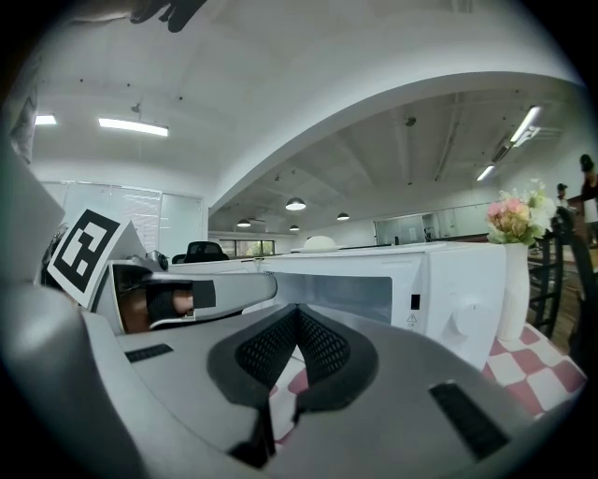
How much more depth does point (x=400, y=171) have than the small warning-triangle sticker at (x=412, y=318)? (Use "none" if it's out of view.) ~3.2 meters
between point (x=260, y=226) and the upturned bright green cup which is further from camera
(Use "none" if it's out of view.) none
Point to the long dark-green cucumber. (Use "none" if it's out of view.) none
